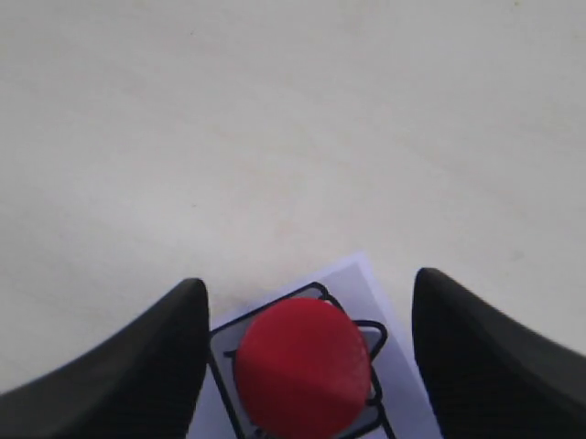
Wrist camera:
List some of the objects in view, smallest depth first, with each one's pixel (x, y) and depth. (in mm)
1. red ball: [302, 368], 111 mm
2. white card with black outline: [397, 406], 160 mm

